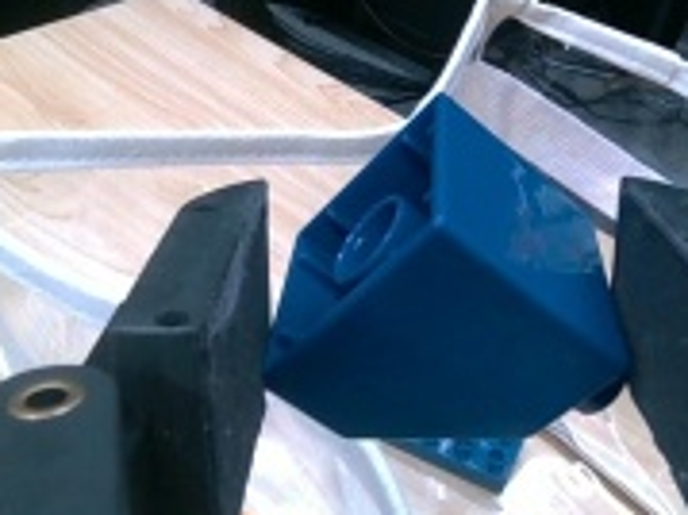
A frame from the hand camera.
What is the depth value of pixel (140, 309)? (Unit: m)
about 0.075 m
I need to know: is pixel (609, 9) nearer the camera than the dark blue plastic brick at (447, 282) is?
no
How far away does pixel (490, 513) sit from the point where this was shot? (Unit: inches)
about 15.1 in
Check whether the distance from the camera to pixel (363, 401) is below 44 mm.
no
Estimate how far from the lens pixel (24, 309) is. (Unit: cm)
about 19.9 cm
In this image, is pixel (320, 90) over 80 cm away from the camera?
no
